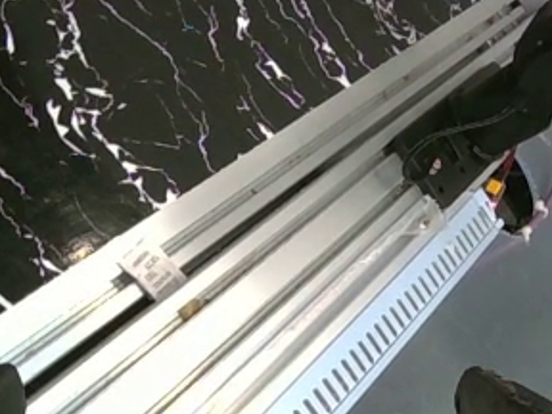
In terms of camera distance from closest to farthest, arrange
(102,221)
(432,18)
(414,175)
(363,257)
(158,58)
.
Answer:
(102,221) < (158,58) < (363,257) < (414,175) < (432,18)

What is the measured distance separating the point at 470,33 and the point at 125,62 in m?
0.40

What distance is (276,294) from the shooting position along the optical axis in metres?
0.47

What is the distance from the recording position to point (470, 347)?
565 mm

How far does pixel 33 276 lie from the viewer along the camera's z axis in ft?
1.24

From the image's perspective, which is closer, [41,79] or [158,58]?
[41,79]

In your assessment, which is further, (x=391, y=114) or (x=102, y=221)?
(x=391, y=114)

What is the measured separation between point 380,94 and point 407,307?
7.19 inches

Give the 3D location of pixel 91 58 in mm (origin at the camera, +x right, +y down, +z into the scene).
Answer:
(-111, -88, 455)

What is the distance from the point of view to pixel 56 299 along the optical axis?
15.02 inches

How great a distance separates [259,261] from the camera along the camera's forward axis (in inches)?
18.69

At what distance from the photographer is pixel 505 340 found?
59.4cm

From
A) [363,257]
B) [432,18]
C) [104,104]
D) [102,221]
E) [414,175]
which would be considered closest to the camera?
[102,221]

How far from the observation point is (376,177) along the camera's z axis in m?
0.57

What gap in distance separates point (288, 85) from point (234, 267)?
159mm

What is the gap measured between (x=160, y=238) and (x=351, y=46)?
0.874ft

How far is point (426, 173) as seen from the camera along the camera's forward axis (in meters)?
0.60

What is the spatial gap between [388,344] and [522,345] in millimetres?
156

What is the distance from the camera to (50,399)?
14.07 inches

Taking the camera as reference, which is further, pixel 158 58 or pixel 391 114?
pixel 391 114

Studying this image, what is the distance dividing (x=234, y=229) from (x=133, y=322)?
10.2cm

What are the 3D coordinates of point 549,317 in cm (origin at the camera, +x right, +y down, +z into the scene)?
(23.6, 9.6, 64.4)

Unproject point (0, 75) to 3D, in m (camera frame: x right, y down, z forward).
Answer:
(-0.150, -0.071, 0.413)
